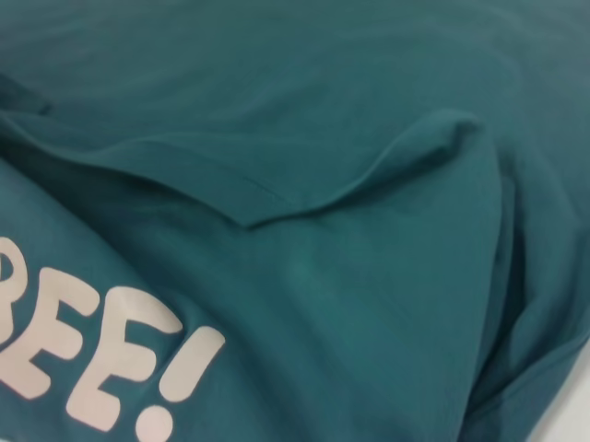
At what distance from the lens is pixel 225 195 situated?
0.31 meters

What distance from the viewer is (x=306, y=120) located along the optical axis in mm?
349

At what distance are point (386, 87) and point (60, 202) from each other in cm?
21.3

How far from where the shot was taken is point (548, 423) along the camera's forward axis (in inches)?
8.94

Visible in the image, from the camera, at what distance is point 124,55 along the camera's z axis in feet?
1.29

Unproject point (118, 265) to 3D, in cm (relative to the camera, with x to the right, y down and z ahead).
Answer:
(-8.5, 2.0, 26.3)

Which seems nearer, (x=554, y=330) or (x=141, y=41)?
(x=554, y=330)

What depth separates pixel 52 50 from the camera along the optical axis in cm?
40.0

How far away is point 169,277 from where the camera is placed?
0.27m

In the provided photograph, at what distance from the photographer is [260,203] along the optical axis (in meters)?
0.30

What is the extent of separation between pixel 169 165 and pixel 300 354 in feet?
0.45

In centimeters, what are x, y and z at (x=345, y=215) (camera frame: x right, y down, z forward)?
(2.4, -0.4, 29.7)

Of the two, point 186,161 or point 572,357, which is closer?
point 572,357

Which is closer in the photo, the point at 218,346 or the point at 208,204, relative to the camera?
the point at 218,346

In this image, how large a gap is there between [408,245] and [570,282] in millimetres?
76

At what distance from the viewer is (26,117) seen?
13.68 inches

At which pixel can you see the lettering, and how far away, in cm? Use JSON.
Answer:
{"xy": [93, 360], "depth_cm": 23.7}

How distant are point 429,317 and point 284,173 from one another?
116 millimetres

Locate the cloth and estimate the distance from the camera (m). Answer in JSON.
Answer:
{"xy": [350, 259], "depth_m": 0.278}
